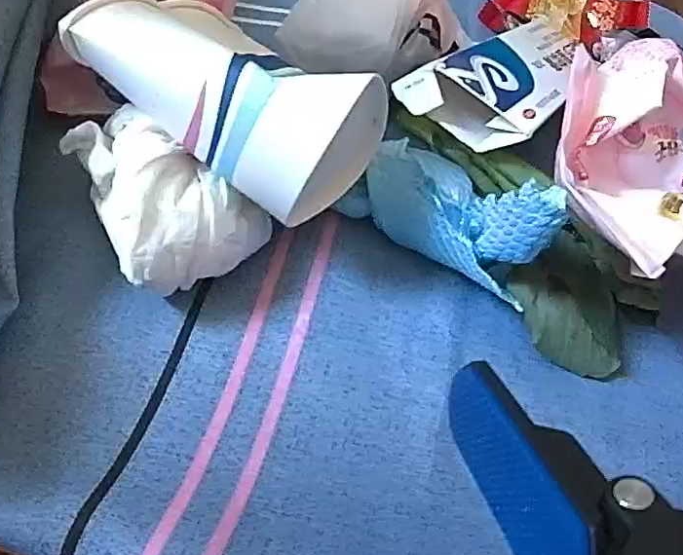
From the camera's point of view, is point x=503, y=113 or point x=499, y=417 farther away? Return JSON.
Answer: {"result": "point x=503, y=113"}
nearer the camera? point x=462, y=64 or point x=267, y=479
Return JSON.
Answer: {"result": "point x=267, y=479"}
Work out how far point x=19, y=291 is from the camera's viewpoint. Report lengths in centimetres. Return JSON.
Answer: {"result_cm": 17.9}
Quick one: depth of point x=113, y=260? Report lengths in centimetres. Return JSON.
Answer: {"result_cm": 19.4}
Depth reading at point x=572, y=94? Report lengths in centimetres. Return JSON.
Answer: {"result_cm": 17.9}
